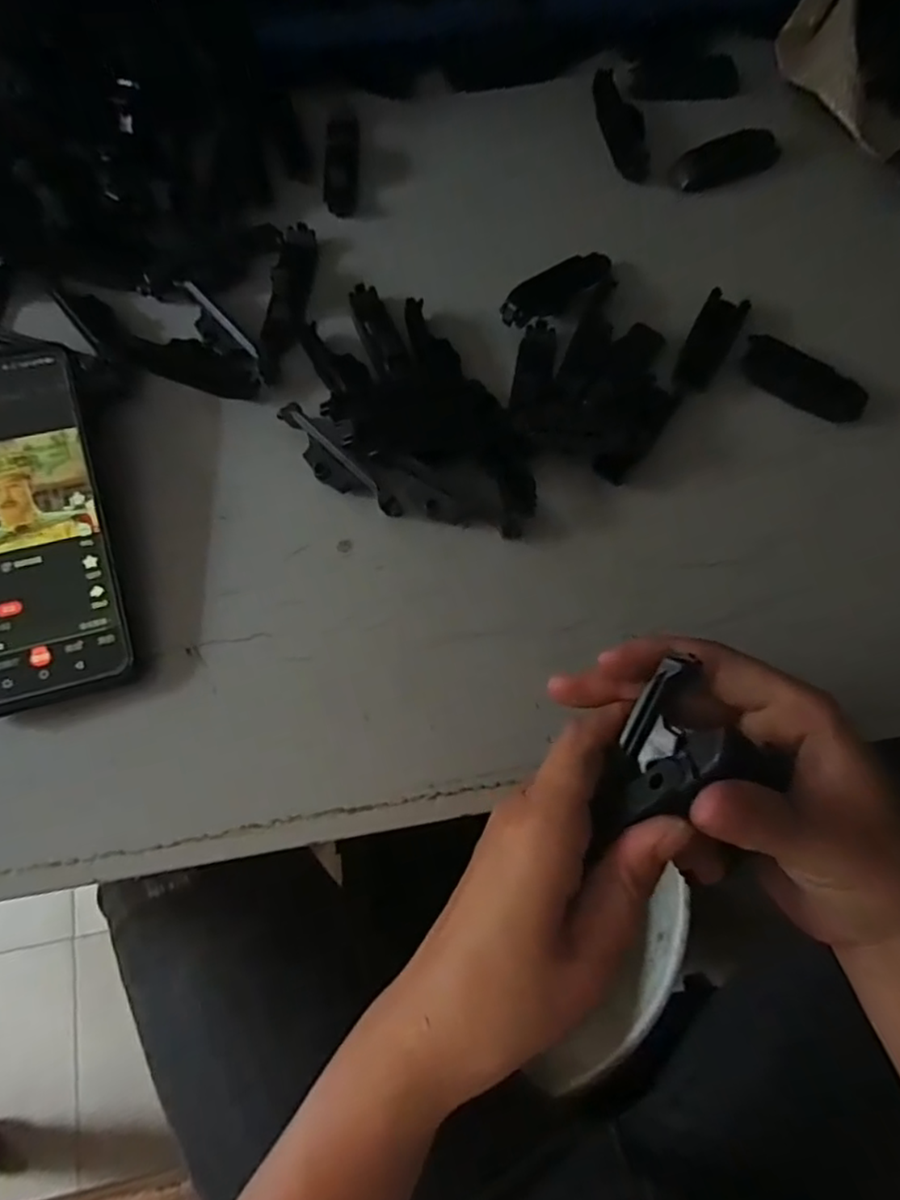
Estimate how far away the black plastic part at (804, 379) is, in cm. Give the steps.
Edges: (744, 353), (863, 412)
True span ≈ 6.9 cm
Span in pixels = √((863 - 744)² + (412 - 353)²) = 133 px
Focal length ≈ 650 px
Distance from the camera = focal length × true span / span in pixels = 650 × 6.9 / 133 = 33.7 cm
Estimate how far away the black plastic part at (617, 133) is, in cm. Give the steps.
Edges: (601, 69), (644, 182)
True span ≈ 7.2 cm
Span in pixels = √((644 - 601)² + (182 - 69)²) = 121 px
Distance from the camera = focal length × true span / span in pixels = 650 × 7.2 / 121 = 38.7 cm
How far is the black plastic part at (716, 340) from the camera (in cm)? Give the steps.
Edges: (730, 301), (684, 392)
True span ≈ 5.4 cm
Span in pixels = √((730 - 684)² + (392 - 301)²) = 102 px
Distance from the camera = focal length × true span / span in pixels = 650 × 5.4 / 102 = 34.4 cm
